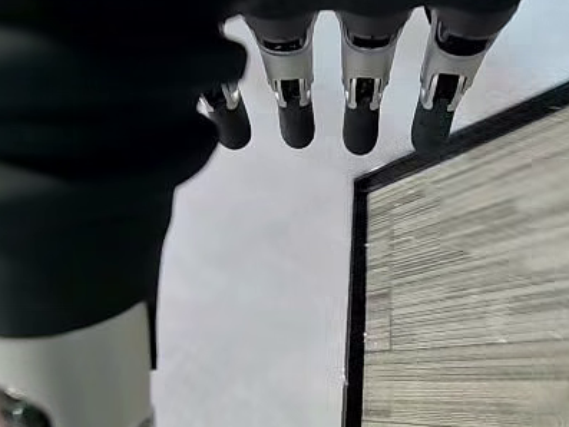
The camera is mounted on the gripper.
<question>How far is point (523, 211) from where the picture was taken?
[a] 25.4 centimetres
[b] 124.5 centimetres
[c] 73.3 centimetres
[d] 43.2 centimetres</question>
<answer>c</answer>
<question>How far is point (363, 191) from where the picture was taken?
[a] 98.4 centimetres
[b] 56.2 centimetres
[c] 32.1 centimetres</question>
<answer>a</answer>
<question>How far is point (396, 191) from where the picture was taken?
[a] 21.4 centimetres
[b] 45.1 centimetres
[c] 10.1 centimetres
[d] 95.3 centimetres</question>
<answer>d</answer>
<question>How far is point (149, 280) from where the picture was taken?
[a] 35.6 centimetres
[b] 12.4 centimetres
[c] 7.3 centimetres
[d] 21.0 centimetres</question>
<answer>c</answer>
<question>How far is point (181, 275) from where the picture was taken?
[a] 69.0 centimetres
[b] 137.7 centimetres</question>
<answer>a</answer>
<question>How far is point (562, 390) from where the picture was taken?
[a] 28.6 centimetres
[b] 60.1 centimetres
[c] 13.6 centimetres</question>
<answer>b</answer>
